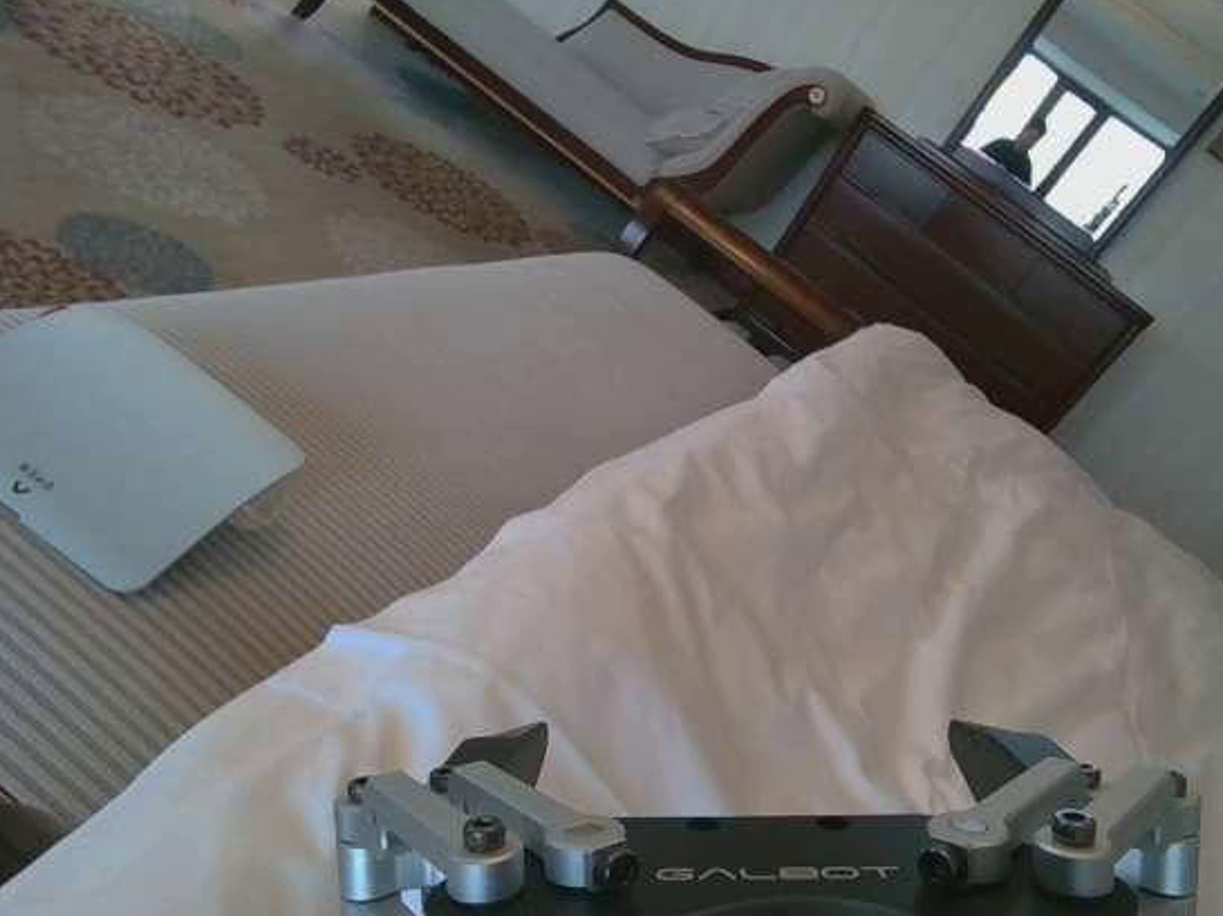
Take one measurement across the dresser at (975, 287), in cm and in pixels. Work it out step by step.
True size ≈ 108.6 cm
Edge pixels: (823, 178), (1098, 375)
Size in pixels = sqrt((1098 - 823)^2 + (375 - 178)^2) = 338 px
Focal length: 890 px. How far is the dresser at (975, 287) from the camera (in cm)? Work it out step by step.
Depth = focal length * true size / size in pixels = 890 * 108.6 / 338 = 286.0 cm
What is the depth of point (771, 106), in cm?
262.1
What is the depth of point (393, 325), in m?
0.960
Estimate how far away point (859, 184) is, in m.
2.847
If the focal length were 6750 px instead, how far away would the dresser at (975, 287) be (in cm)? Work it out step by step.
Depth = focal length * true size / size in pixels = 6750 * 108.6 / 338 = 2168.8 cm
